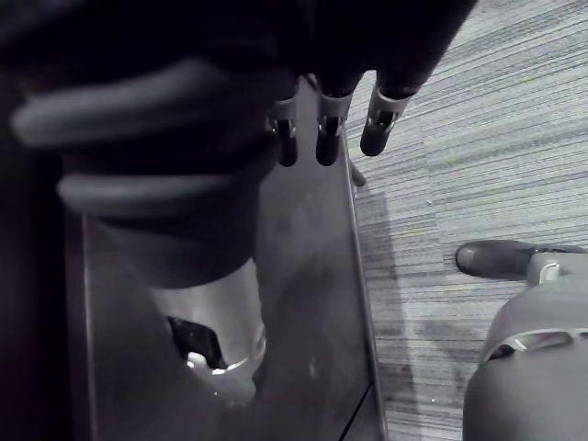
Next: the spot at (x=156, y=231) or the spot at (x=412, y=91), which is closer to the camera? The spot at (x=156, y=231).
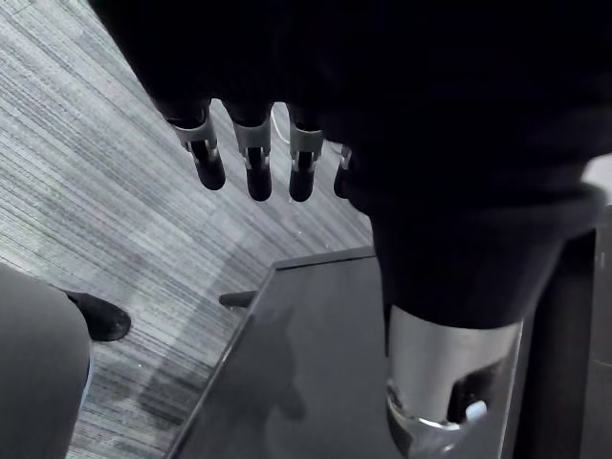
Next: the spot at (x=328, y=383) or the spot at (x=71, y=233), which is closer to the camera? The spot at (x=328, y=383).
